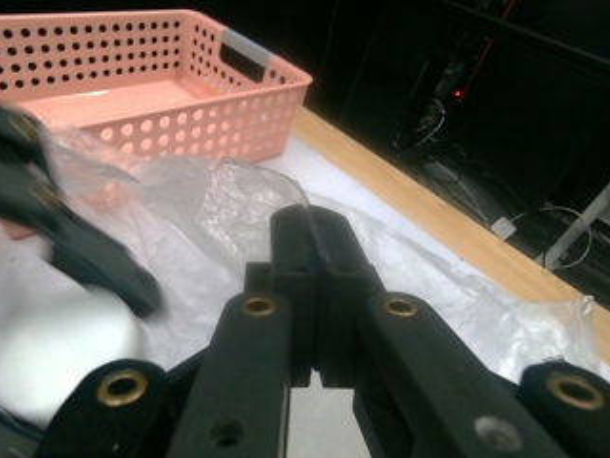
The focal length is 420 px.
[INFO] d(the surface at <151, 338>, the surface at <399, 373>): 21.4 cm
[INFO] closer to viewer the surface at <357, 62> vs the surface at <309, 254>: the surface at <309, 254>
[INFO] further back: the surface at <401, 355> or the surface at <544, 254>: the surface at <544, 254>
